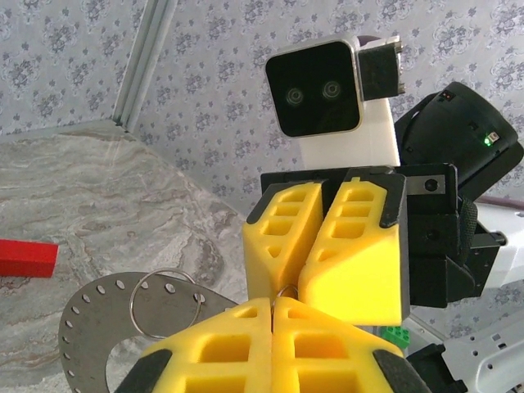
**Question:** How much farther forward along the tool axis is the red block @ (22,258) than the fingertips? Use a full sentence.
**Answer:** The remaining forward travel before the fingers are even with the red block @ (22,258) is 22.3 cm.

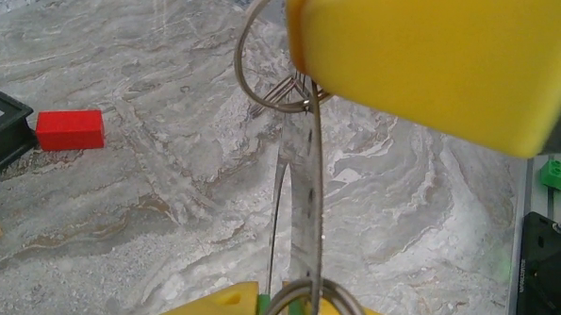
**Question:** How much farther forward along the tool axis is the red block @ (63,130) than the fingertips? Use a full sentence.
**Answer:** The remaining forward travel before the fingers are even with the red block @ (63,130) is 27.6 cm.

